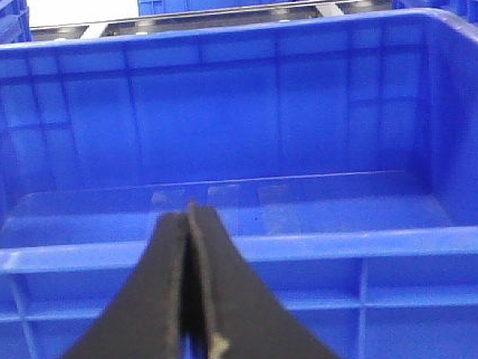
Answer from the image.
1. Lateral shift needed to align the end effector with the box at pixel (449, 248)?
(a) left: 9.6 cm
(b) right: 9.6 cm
(b) right: 9.6 cm
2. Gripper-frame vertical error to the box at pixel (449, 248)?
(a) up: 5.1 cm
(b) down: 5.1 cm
(b) down: 5.1 cm
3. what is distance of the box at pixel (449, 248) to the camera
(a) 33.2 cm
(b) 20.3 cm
(b) 20.3 cm
